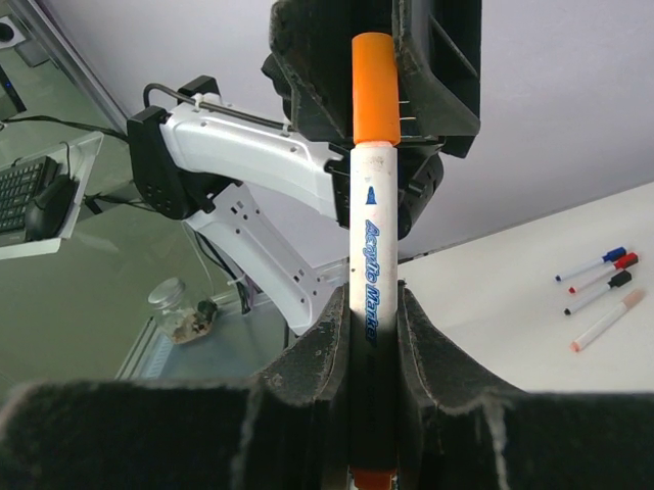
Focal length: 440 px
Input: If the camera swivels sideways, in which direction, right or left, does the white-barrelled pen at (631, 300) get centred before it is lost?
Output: Right.
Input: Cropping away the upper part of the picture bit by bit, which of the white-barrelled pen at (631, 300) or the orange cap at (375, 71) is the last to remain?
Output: The white-barrelled pen.
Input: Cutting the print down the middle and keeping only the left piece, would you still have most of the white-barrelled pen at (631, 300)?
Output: No.
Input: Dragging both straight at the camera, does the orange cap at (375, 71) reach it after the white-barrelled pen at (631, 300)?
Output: No.
